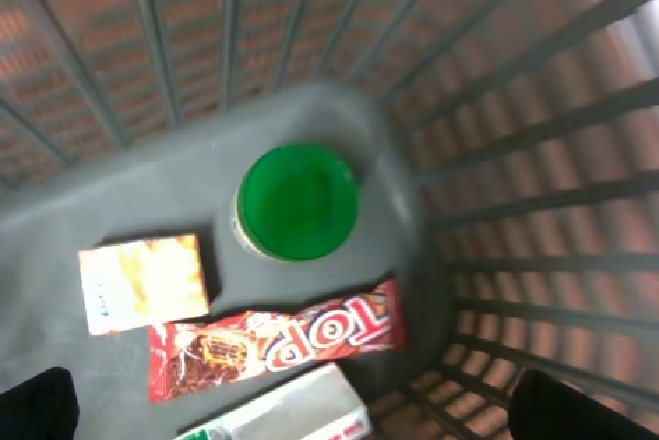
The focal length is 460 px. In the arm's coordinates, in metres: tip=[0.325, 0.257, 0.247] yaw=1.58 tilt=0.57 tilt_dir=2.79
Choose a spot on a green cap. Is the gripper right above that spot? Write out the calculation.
Green cap: at (296, 197)
Where the gripper would land: (217, 302)
Error right in the picture ≈ 0.035 m
Error up in the picture ≈ 0.064 m
Picture right, in the arm's axes = (cos(yaw), sin(yaw)) = (cos(1.58), sin(1.58)) = (-0.009, 1.000)
Picture up, in the arm's axes = (-sin(yaw), cos(yaw)) = (-1.000, -0.009)
Move = error right * picture right + error up * picture up = 0.035 * (-0.009, 1.000) + 0.064 * (-1.000, -0.009) = (-0.064, 0.034) m
New position = tip + move = (0.325, 0.257) + (-0.064, 0.034) = (0.261, 0.291) m
Distance to move = sqrt((-0.064)^2 + 0.034^2) = 0.072 m
Lined up (within 0.02 m)? 0.072 >= 0.02, so no
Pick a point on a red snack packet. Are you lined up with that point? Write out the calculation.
Red snack packet: at (253, 344)
Where the gripper would land: (217, 302)
Error right in the picture ≈ 0.024 m
Error up in the picture ≈ -0.026 m
Picture right, in the arm's axes = (cos(yaw), sin(yaw)) = (cos(1.58), sin(1.58)) = (-0.009, 1.000)
Picture up, in the arm's axes = (-sin(yaw), cos(yaw)) = (-1.000, -0.009)
Move = error right * picture right + error up * picture up = 0.024 * (-0.009, 1.000) + (-0.026) * (-1.000, -0.009) = (0.026, 0.024) m
New position = tip + move = (0.325, 0.257) + (0.026, 0.024) = (0.351, 0.281) m
Distance to move = sqrt(0.026^2 + 0.024^2) = 0.035 m
Lined up (within 0.02 m)? 0.035 >= 0.02, so no
